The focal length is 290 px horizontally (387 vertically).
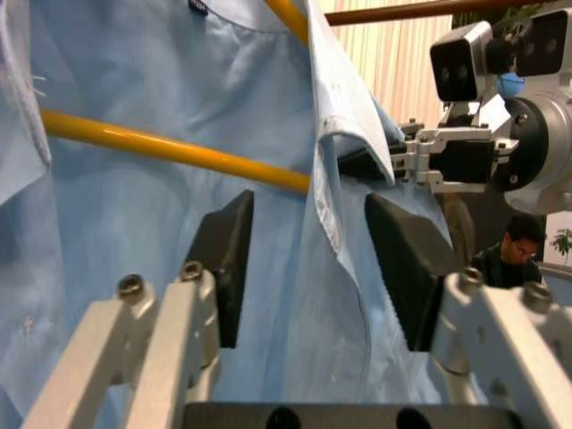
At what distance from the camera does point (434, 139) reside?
0.805ft

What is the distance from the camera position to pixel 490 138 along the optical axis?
0.783ft

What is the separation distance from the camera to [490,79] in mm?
251

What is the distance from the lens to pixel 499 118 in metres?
0.246

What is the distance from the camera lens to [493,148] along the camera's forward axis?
23.9cm

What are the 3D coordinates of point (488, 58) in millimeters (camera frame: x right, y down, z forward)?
(173, -100, 241)

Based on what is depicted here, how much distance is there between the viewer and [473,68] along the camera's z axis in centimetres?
24.0

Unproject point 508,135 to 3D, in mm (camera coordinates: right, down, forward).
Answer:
(193, -52, 247)

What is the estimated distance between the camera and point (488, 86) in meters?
0.249

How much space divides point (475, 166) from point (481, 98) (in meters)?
0.047

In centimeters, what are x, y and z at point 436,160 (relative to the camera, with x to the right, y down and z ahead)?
(13.3, -3.7, 25.1)

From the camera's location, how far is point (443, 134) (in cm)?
24.3

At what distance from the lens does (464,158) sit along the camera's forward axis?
245 millimetres
